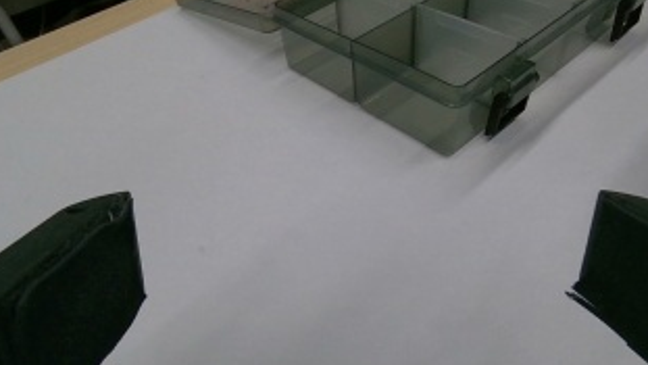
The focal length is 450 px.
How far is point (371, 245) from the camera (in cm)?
19.0
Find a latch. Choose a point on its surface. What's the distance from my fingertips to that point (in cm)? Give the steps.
Where the fingertips would meet: at (367, 236), depth ≈ 11.4 cm
Latch: at (517, 82), depth ≈ 20.4 cm
Forward = object depth - fingertip depth = 20.4 - 11.4 = 9.0 cm
Right of the fingertips ≈ 7.6 cm
Down from the fingertips ≈ -6.4 cm
Total distance = √(forward² + right² + down²) = √(9.0² + 7.6² + (-6.4)²) = 13.4 cm
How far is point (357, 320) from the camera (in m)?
0.17
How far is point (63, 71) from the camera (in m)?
0.31
